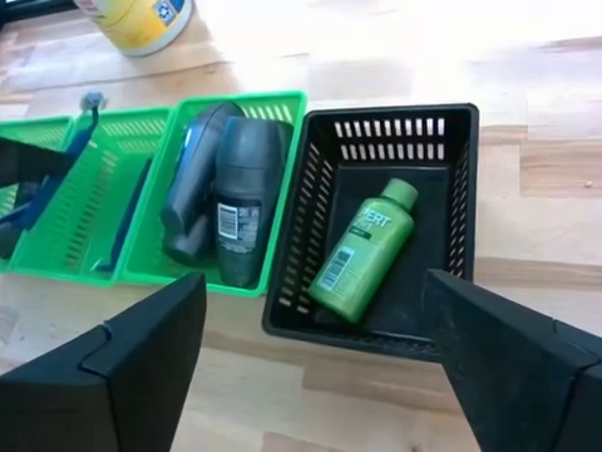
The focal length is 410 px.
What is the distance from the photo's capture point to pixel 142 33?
1.408 ft

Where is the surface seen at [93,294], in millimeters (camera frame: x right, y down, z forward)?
(-184, 61, 354)

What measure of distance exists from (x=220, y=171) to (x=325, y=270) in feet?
0.31

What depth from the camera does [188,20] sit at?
46.0 cm

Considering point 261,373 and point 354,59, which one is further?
point 354,59

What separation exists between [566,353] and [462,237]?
0.577 feet

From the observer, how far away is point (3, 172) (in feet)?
0.89

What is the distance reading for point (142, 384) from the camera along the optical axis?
0.07 meters

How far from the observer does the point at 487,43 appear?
1.076ft

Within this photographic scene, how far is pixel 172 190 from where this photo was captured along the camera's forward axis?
26.2cm

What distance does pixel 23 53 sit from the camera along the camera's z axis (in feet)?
1.81

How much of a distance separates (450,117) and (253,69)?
216 millimetres

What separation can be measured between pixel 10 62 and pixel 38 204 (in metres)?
0.36

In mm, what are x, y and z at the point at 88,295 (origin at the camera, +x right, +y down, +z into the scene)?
(-189, 62, 355)

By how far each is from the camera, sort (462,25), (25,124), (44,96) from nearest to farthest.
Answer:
1. (462,25)
2. (25,124)
3. (44,96)

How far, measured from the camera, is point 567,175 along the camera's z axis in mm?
271

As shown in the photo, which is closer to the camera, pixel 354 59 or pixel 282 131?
pixel 282 131

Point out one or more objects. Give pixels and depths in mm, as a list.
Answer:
- green bottle (363,256): 263 mm
- black basket (457,126): 262 mm
